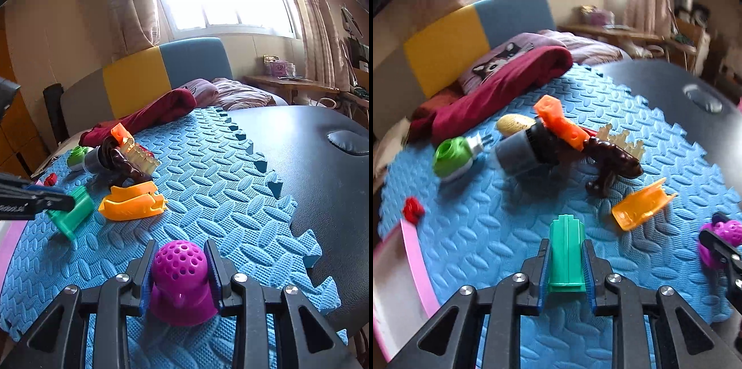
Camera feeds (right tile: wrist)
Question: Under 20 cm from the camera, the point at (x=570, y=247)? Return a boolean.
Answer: true

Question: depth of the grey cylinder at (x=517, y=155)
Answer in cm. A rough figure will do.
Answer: 17 cm

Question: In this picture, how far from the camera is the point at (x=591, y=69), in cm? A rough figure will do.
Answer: 35 cm

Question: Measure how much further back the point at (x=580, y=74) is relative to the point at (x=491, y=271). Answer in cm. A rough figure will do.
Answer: 18 cm

